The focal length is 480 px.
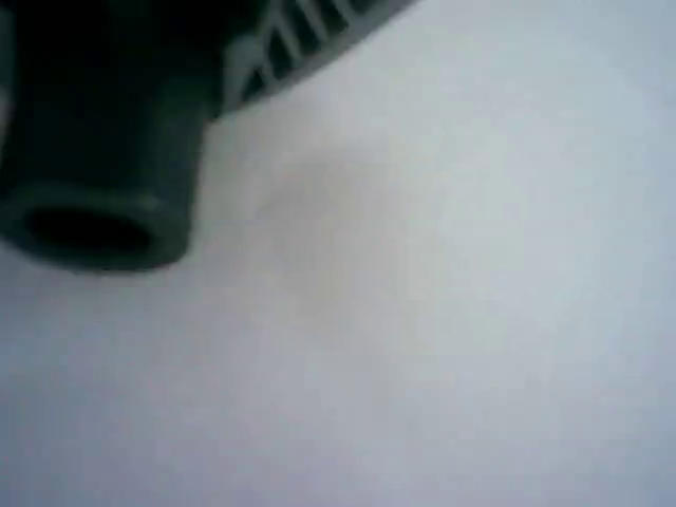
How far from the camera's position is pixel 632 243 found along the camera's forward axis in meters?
0.14

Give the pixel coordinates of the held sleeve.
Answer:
(94, 158)

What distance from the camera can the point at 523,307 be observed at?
0.15 m

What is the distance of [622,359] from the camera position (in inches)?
6.09

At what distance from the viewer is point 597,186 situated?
138 millimetres

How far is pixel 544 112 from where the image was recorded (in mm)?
131

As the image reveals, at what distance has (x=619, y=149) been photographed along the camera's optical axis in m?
0.13

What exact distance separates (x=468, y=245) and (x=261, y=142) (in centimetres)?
6.8

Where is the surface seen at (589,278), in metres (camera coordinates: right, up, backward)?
(0.078, -0.010, -0.146)

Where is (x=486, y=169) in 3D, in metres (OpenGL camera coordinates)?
(0.044, 0.022, -0.136)

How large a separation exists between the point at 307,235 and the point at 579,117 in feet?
0.27

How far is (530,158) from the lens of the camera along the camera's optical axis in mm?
136

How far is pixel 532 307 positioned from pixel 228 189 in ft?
0.33

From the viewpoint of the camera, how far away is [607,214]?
0.460 ft

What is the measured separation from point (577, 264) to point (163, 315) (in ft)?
0.42
